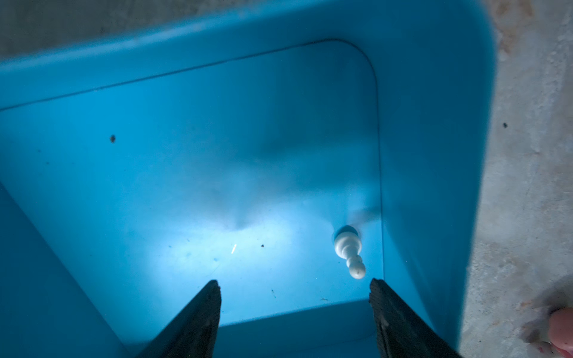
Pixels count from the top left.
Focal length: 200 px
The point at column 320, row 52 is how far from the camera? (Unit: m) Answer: 0.088 meters
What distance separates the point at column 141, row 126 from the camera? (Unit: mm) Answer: 92 millimeters
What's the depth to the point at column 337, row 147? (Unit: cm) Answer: 10.2 centimeters
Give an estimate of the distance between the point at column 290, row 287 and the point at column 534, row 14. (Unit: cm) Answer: 18.0 centimeters
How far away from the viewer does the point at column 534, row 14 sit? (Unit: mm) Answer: 90 millimeters
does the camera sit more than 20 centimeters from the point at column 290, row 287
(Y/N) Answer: N
